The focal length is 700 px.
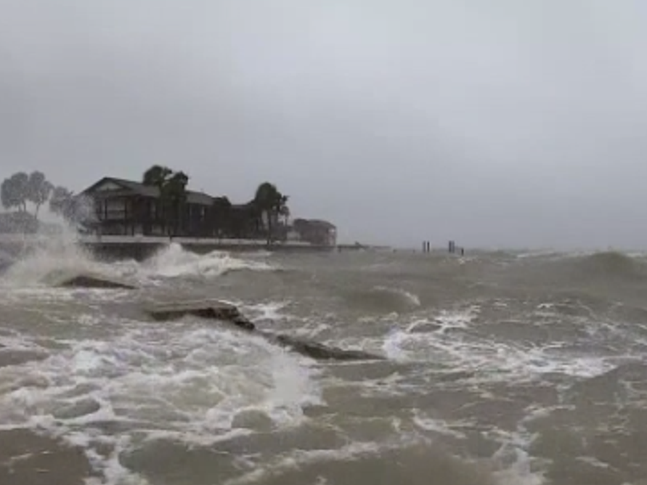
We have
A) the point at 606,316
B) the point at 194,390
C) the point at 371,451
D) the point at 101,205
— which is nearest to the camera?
the point at 371,451

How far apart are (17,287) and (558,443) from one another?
57.0ft

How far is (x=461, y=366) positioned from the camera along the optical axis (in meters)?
10.7

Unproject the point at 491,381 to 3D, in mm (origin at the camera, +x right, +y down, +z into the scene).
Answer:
(2347, 1937, 9675)

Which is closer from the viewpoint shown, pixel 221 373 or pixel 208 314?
pixel 221 373

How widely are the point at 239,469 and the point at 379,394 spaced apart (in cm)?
317

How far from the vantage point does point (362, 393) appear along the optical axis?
8.85m

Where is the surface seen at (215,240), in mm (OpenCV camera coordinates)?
(-10291, -169, 67253)

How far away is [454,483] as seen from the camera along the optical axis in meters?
5.69

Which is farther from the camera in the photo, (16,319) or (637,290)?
(637,290)

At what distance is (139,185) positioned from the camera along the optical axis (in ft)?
226

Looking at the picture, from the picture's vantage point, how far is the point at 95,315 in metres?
14.6

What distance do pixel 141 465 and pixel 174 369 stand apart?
3582mm

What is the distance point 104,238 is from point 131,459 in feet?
150

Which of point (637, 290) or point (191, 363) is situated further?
point (637, 290)

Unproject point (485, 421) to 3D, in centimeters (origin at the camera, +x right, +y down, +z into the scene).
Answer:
(179, 198, 767)

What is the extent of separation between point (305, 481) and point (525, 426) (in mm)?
2888

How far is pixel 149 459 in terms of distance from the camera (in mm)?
6144

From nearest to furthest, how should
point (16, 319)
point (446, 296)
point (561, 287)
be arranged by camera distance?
point (16, 319) → point (446, 296) → point (561, 287)

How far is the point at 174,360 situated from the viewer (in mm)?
10175

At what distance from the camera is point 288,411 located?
25.7 feet

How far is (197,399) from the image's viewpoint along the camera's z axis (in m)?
8.16

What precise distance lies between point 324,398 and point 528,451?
269 cm
